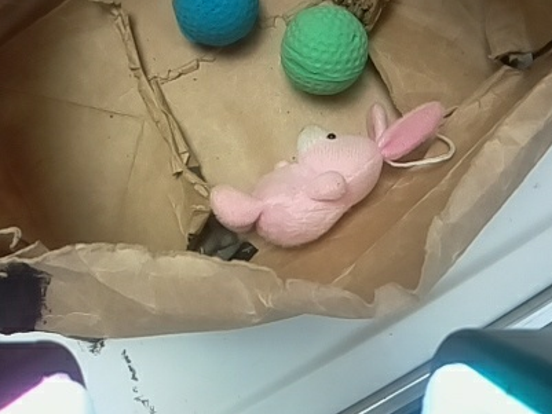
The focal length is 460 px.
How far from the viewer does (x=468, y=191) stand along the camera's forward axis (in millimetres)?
105

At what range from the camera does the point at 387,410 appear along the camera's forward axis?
0.224 meters

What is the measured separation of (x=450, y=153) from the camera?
0.210 meters

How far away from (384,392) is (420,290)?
0.484 feet

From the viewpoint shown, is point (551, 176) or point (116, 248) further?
point (551, 176)

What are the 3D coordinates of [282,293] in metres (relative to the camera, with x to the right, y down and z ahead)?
(0.002, 0.019, 0.102)

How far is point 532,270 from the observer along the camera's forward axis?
8.85 inches

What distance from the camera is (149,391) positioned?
0.751 ft

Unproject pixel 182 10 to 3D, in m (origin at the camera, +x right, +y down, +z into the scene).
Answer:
(-0.042, -0.090, 0.203)

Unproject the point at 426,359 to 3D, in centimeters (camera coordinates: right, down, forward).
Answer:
(7.4, 7.5, 22.5)

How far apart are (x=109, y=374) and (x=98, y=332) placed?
12.4 cm

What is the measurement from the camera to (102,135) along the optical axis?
0.228 meters

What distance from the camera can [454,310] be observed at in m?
0.226

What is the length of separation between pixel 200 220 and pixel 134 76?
86 millimetres

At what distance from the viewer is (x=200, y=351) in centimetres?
22.9

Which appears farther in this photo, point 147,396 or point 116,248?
point 147,396

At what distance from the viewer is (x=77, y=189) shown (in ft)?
0.750

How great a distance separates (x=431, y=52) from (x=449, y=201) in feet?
0.481

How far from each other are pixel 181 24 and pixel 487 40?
0.494ft

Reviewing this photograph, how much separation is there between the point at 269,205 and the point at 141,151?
3.12 inches
